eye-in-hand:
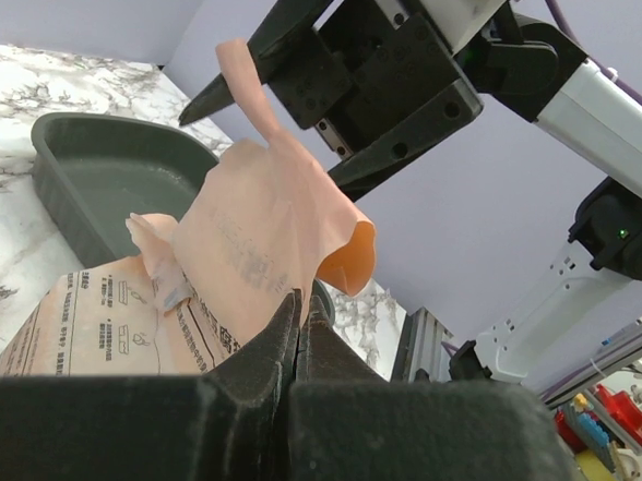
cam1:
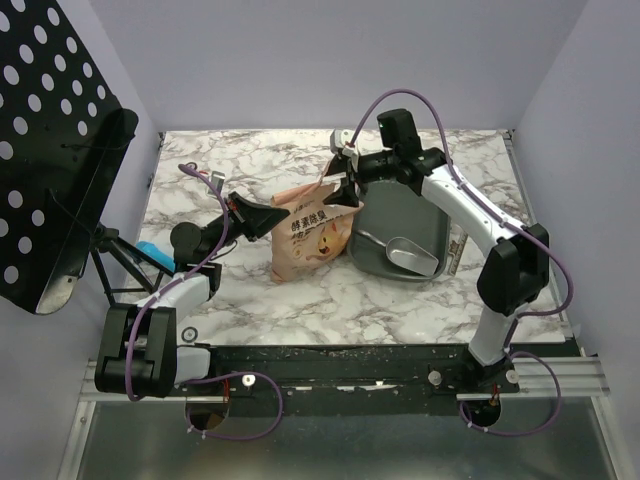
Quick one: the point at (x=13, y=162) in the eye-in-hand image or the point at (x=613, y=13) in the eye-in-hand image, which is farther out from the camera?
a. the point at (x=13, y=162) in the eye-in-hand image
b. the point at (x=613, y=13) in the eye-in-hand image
b
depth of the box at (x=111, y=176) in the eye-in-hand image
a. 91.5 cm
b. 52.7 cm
b
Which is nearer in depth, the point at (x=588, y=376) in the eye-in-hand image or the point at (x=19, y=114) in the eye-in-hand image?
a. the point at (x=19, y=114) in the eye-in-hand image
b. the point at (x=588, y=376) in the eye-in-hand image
a
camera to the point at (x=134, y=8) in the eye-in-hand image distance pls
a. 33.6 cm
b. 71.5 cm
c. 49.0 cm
b
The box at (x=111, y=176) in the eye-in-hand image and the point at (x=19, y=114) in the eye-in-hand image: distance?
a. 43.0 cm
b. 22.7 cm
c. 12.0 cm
c
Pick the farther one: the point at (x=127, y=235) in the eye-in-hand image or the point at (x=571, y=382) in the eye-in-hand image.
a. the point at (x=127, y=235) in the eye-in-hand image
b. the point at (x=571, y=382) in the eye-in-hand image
b
